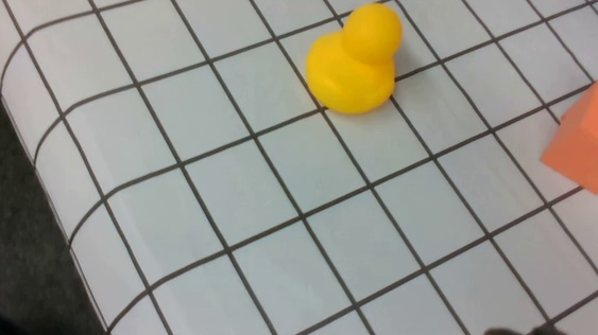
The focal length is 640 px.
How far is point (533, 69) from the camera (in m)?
0.452
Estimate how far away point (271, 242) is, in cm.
35.8
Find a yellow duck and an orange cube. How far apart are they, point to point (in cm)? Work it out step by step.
Yellow duck: at (357, 62), depth ~ 38.0 cm
Orange cube: at (586, 143), depth ~ 38.2 cm
Difference across the image ~ 14.4 cm
Depth difference = 38.2 - 38.0 = 0.2 cm
Total distance = sqrt(difference across the image**2 + depth difference**2) = sqrt(14.4**2 + 0.2**2) = 14.4 cm
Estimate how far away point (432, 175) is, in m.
0.399
